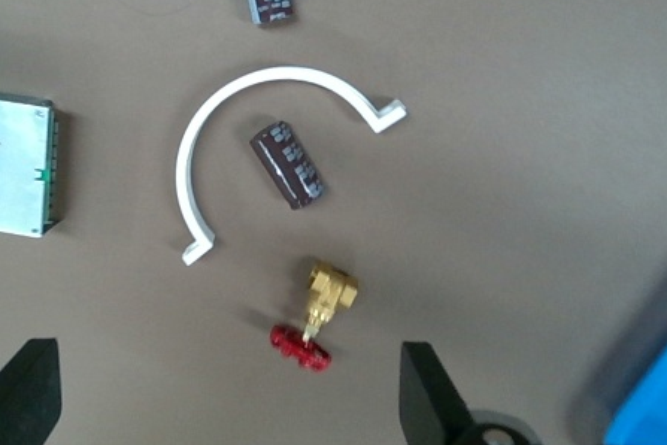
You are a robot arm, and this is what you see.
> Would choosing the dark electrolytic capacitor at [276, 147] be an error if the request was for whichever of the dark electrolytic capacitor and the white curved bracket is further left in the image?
no
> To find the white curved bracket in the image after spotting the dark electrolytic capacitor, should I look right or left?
right
